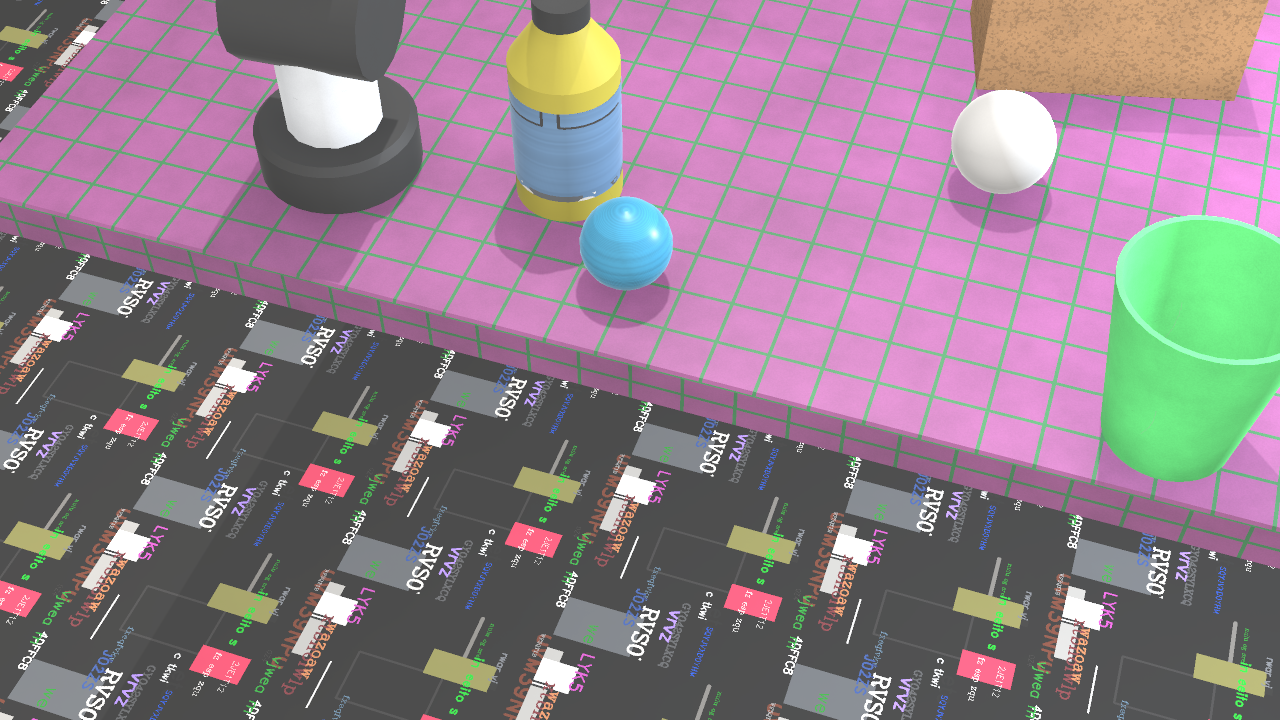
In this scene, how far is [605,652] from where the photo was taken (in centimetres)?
147.4

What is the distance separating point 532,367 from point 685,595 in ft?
2.174

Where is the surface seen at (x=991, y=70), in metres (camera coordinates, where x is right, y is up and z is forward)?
(0.206, 0.170, 0.985)

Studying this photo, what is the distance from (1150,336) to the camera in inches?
28.93

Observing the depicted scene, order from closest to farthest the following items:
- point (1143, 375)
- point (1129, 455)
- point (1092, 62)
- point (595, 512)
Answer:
point (1143, 375) → point (1129, 455) → point (1092, 62) → point (595, 512)

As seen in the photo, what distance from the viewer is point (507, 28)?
3.403ft

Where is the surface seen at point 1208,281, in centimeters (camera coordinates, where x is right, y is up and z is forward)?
(27.1, 3.7, 80.1)

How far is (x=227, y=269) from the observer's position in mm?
917

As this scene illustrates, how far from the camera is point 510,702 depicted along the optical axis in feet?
4.731

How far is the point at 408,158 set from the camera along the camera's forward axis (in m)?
0.930

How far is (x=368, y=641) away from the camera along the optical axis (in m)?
1.482

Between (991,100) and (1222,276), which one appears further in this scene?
(991,100)

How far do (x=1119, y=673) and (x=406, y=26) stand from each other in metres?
0.847

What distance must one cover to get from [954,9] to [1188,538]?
0.390m

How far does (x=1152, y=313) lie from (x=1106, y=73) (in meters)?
0.221

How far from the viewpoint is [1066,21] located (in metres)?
0.954

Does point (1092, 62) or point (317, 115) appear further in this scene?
point (1092, 62)
